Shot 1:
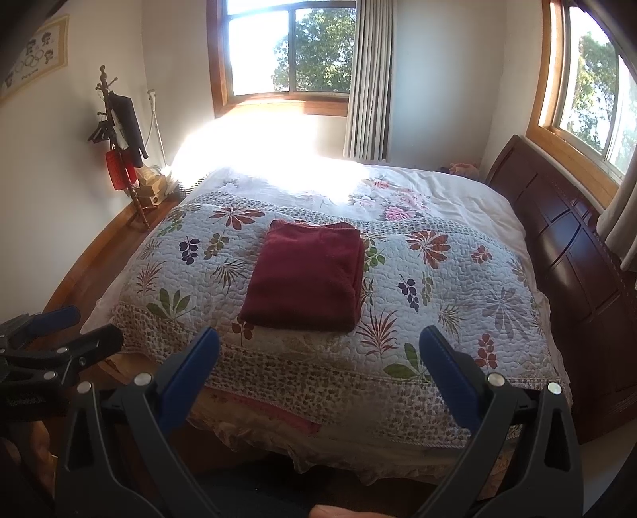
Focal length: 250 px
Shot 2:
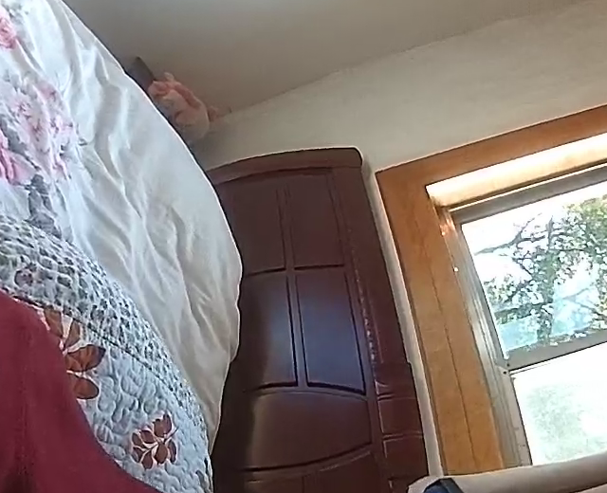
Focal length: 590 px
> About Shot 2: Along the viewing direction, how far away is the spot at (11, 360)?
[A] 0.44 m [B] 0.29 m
[A]
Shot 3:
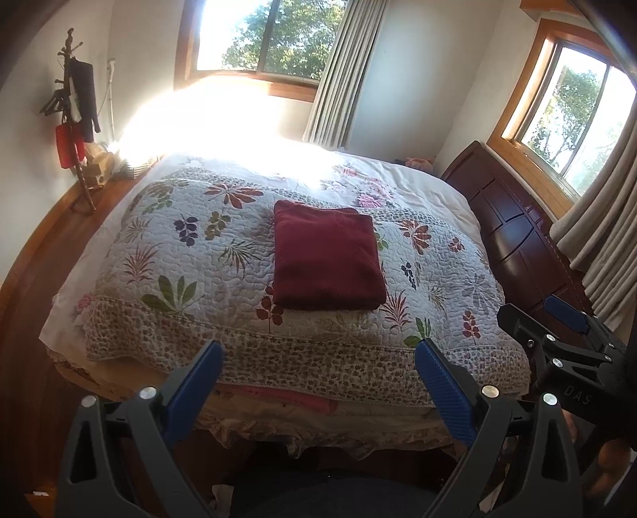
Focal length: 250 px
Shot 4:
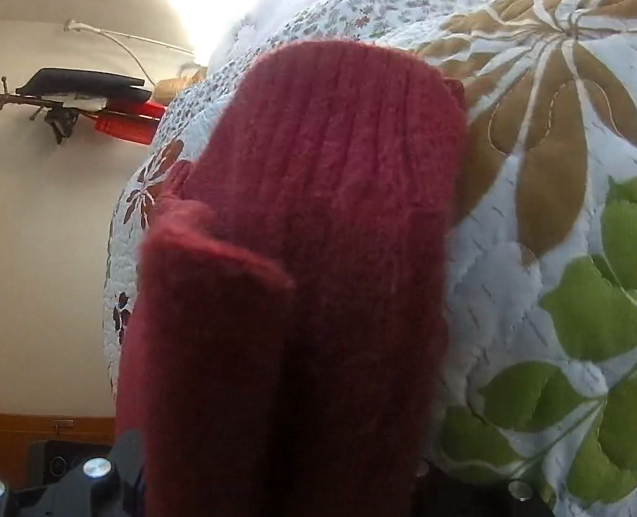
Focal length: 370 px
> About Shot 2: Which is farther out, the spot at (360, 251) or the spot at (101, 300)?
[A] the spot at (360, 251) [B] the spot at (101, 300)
[A]
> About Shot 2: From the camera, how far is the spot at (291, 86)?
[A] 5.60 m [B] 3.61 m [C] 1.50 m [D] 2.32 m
[D]
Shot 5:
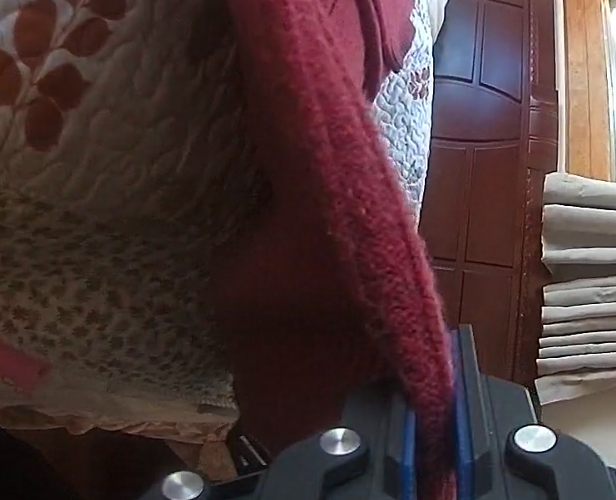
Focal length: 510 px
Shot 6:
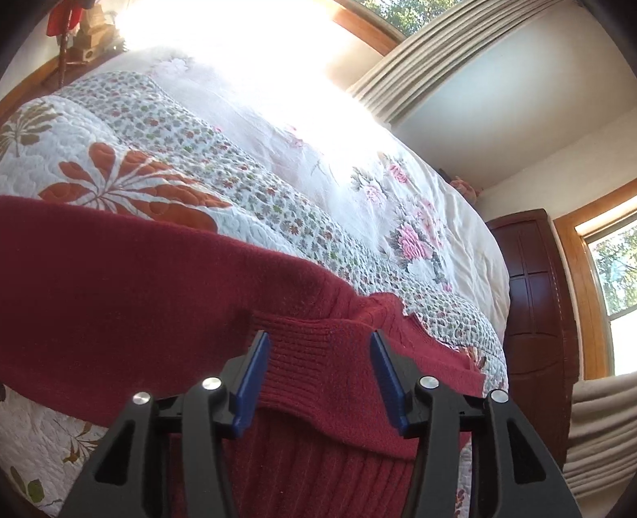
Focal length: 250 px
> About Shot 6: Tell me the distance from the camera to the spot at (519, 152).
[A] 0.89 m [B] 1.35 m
[B]
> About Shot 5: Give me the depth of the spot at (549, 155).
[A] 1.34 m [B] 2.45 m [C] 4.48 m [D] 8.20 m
[A]
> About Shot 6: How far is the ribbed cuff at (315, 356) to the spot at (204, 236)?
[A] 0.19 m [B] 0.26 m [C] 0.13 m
[C]
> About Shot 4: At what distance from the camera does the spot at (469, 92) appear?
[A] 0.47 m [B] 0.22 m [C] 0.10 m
[C]
